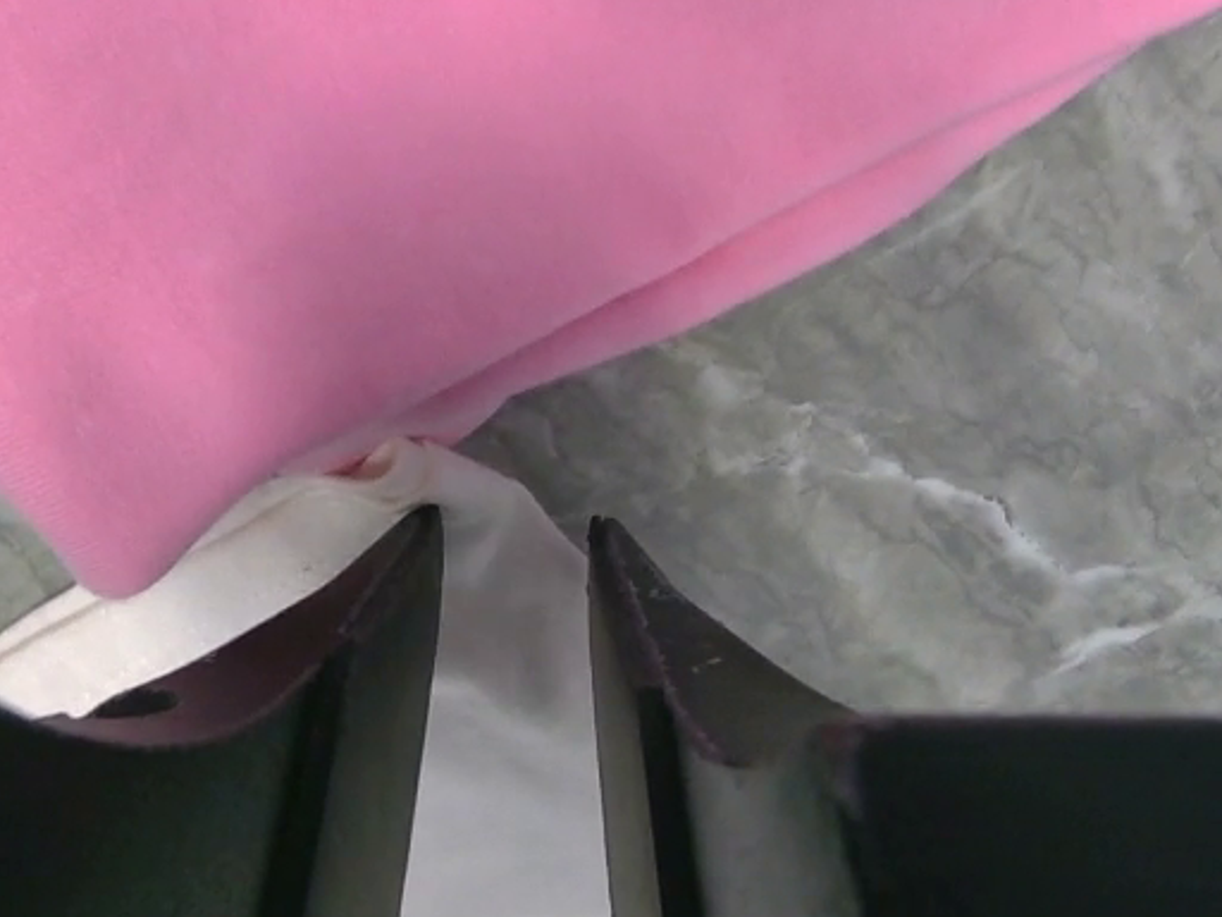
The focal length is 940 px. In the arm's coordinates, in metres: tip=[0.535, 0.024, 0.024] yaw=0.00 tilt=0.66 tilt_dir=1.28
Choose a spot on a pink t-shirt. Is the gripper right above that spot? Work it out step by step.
Pink t-shirt: pixel (507, 84)
Where the gripper would land: (507, 523)
Offset right in the image ≈ -0.005 m
Offset up in the image ≈ 0.065 m
Image right, in the arm's axes = (cos(yaw), sin(yaw)) = (cos(0.00), sin(0.00)) = (1.000, 0.000)
Image up, in the arm's axes = (-sin(yaw), cos(yaw)) = (0.000, 1.000)
Move = offset right × image right + offset up × image up = -0.005 × (1.000, 0.000) + 0.065 × (0.000, 1.000) = (-0.005, 0.065) m
New position = tip + move = (0.535, 0.024) + (-0.005, 0.065) = (0.530, 0.089) m
Length of the move = √((-0.005)² + 0.065²) = 0.065 m
Lined up (within 0.02 m)? 0.065 ≥ 0.02, so no
